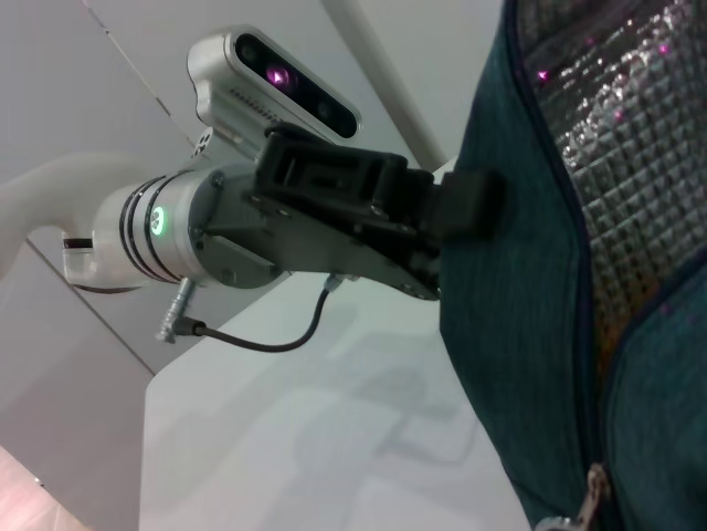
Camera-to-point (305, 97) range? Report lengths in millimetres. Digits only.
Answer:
293
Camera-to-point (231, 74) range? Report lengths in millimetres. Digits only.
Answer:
273
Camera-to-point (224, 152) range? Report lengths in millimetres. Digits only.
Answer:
295
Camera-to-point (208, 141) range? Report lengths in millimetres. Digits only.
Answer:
294
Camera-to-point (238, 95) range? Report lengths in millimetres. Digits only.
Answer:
282
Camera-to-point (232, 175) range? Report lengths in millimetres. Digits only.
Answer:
235
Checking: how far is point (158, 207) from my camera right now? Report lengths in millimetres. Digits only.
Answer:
260
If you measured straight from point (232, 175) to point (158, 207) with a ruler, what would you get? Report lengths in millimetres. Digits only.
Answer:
42
